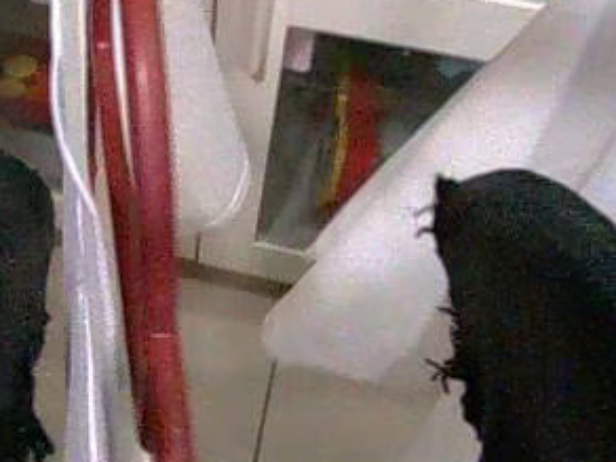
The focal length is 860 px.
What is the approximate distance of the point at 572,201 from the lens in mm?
93

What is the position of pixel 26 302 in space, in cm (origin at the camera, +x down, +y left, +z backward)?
(0.7, 2.7, -8.1)

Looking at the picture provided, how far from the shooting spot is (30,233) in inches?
3.29

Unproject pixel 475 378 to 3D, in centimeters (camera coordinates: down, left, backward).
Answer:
(1.6, -1.8, -9.9)

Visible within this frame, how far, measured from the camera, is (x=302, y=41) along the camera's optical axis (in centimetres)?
73.3

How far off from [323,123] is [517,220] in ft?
2.49

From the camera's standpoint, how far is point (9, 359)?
0.247 ft

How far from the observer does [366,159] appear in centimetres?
87.4

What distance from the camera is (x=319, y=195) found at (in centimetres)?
93.7

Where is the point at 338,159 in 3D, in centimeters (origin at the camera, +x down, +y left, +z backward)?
(-7.5, -2.9, -88.6)

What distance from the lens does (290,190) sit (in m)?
0.94

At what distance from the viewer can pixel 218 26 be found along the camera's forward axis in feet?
2.32

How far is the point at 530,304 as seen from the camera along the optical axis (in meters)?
0.09
